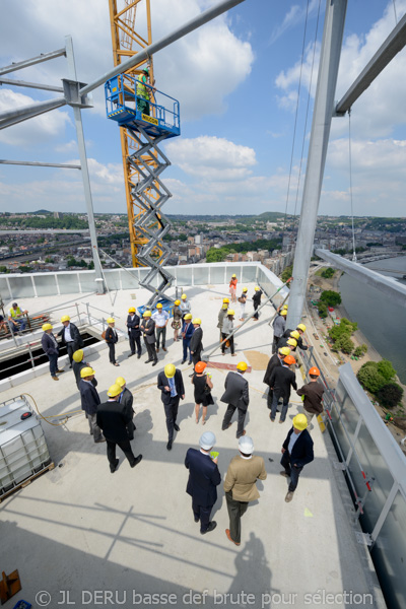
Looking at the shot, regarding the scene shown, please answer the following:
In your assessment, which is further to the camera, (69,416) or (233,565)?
(69,416)

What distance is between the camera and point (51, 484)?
15.0ft

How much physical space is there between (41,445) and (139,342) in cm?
425

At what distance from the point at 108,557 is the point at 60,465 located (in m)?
2.05

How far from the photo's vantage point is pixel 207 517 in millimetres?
3654

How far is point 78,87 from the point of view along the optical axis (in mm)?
11086

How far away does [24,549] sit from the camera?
3.63m

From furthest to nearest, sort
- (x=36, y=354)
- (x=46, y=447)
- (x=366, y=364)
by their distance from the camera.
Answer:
(x=366, y=364) > (x=36, y=354) > (x=46, y=447)

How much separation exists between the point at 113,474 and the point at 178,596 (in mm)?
2143

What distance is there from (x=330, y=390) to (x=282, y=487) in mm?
2410

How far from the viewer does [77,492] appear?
442 centimetres

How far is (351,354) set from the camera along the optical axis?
193ft

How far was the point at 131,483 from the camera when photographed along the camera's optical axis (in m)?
4.55

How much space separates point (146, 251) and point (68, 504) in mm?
8545

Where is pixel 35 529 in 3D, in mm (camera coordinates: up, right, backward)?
(-3485, -2604, -3904)

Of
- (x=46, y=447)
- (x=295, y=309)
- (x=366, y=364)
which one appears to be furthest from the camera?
(x=366, y=364)

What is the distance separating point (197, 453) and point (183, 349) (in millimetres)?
5184

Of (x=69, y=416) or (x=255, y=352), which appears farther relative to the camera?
(x=255, y=352)

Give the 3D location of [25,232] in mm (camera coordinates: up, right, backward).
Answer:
(3172, -7851, -11164)

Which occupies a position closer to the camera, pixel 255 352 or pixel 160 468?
pixel 160 468

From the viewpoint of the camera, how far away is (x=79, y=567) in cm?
343

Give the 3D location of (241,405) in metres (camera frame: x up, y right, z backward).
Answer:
(-2.04, 0.77, -5.09)

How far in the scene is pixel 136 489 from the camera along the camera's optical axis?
4441 millimetres
